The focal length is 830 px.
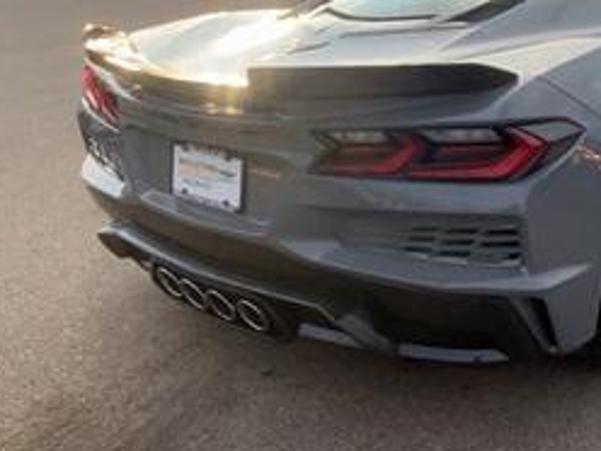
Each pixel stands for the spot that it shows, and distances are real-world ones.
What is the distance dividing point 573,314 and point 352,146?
80cm

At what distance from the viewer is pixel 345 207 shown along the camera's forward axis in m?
2.24

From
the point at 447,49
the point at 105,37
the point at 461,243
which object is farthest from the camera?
the point at 105,37

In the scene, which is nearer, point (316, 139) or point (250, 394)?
point (316, 139)

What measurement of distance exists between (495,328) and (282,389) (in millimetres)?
934

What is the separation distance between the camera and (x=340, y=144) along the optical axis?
7.28 ft

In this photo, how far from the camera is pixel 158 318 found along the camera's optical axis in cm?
343

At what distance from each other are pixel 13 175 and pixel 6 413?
8.34ft

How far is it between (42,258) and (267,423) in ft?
5.71

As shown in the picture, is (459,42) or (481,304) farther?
(459,42)

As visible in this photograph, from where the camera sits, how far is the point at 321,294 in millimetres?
2378

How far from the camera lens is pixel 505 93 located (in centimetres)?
212

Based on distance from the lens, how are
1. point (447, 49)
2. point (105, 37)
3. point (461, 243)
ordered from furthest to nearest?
point (105, 37) > point (447, 49) > point (461, 243)

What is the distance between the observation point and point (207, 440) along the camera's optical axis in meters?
2.69

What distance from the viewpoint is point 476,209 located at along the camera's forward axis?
210cm

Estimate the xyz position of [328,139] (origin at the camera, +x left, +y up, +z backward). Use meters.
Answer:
(-0.08, 0.23, -2.23)

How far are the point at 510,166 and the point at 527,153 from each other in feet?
0.19

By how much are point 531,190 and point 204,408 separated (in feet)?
4.40

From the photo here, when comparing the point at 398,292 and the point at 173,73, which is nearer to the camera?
the point at 398,292

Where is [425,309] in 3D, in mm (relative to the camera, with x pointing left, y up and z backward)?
(-334, -222, -2211)

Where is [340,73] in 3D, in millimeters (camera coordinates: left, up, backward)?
(-107, 397, -2177)

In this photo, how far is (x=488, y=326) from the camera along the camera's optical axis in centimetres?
221

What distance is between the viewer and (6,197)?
191 inches
